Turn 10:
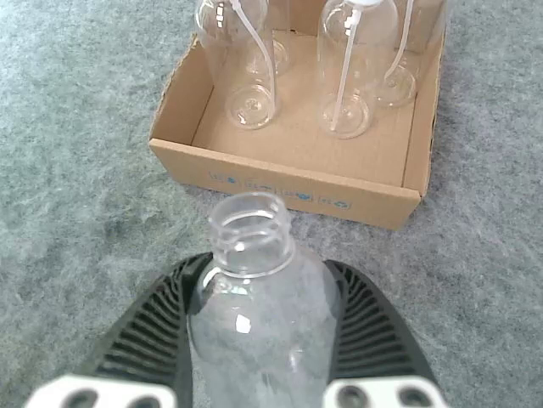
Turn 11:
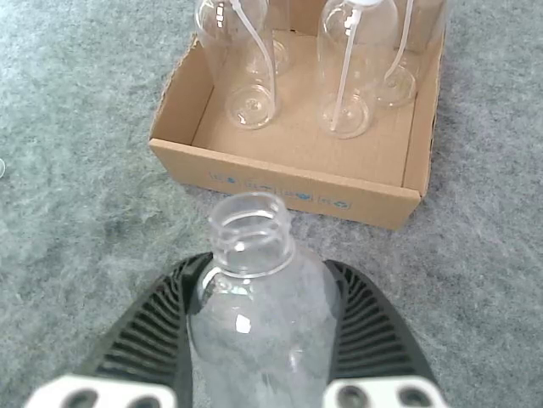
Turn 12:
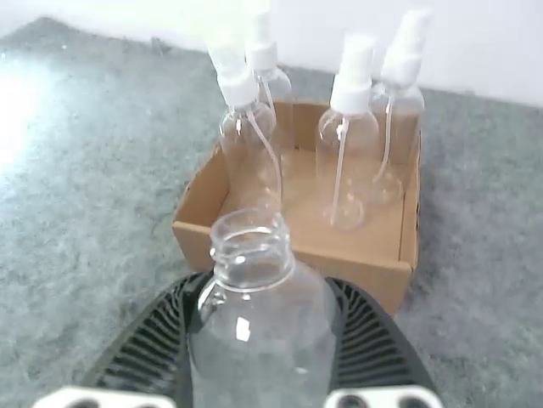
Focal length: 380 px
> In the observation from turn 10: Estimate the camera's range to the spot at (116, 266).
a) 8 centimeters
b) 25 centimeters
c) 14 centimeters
b)
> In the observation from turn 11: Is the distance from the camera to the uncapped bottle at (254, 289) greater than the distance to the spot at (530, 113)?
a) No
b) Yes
a)
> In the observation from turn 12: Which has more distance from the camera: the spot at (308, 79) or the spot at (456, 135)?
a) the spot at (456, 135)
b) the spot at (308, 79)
b)
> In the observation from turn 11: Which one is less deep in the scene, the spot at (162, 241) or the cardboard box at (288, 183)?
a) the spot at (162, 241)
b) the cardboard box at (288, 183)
b)
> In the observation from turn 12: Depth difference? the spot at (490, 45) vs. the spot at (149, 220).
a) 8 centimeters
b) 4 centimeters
a)
